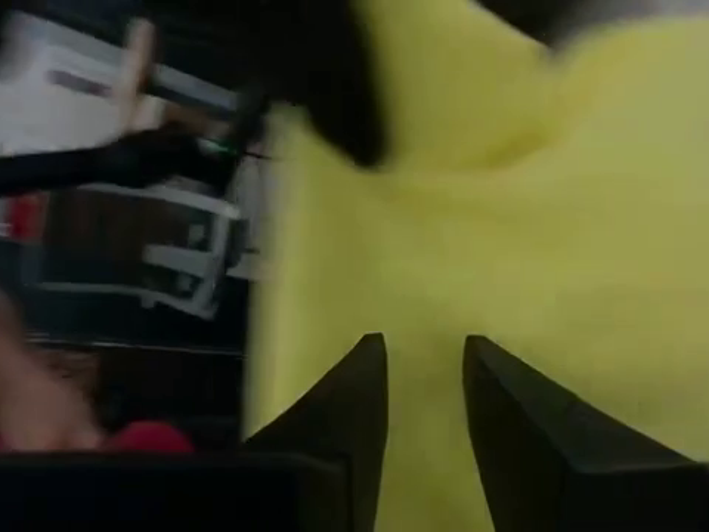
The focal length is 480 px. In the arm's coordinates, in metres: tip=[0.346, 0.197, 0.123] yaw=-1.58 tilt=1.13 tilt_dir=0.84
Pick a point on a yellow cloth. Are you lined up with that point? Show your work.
Yellow cloth: at (582, 222)
Spot straight below the gripper: (633, 365)
Error right in the image ≈ -0.006 m
Error up in the image ≈ 0.049 m
Image right, in the arm's axes = (cos(yaw), sin(yaw)) = (cos(-1.58), sin(-1.58)) = (-0.009, -1.000)
Image up, in the arm's axes = (-sin(yaw), cos(yaw)) = (1.000, -0.009)
Move = error right × image right + error up × image up = -0.006 × (-0.009, -1.000) + 0.049 × (1.000, -0.009) = (0.049, 0.006) m
Target = tip + move = (0.346, 0.197) + (0.049, 0.006) = (0.395, 0.203) m
Distance to move = √(0.049² + 0.006²) = 0.049 m
Lined up (within 0.02 m)? 0.049 ≥ 0.02, so no
